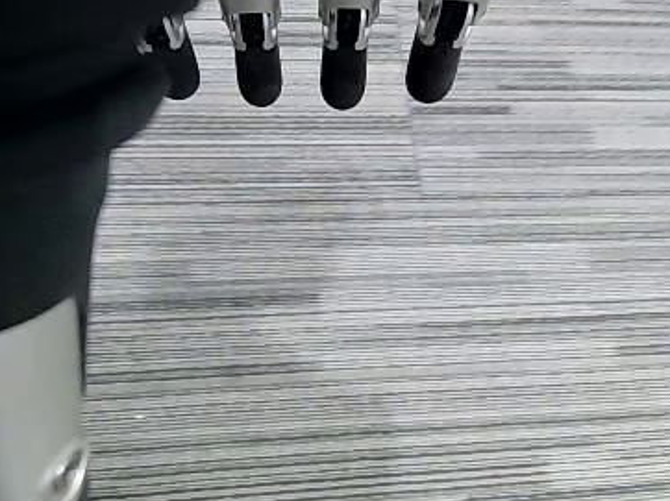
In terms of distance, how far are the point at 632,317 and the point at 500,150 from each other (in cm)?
23.1

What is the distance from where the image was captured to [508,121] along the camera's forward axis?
0.71 m

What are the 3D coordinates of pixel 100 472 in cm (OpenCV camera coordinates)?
(-21.3, 20.1, 53.0)

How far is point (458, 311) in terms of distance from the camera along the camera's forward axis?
0.63 m

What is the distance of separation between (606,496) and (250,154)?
0.50 meters

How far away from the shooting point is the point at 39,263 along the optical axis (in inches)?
2.42

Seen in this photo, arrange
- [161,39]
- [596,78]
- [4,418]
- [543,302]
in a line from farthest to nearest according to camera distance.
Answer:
[596,78], [543,302], [161,39], [4,418]

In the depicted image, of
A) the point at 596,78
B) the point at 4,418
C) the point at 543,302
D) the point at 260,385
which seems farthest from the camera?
the point at 596,78

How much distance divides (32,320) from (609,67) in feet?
2.73

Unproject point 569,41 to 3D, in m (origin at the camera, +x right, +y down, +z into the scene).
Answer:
(0.304, -0.273, 0.761)

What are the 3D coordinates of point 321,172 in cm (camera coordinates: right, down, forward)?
(-1.5, -8.9, 64.9)

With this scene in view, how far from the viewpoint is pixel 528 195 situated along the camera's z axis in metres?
0.68

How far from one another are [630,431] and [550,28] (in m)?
0.49

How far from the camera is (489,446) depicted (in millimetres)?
593

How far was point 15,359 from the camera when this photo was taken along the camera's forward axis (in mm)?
64

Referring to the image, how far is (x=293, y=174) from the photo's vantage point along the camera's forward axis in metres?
0.64

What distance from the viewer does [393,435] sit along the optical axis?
1.904ft

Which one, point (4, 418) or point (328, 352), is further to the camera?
point (328, 352)

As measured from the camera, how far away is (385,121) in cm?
68.3

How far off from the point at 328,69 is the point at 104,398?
471 millimetres

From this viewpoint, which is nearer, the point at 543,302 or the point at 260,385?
the point at 260,385

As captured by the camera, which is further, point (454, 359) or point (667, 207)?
point (667, 207)
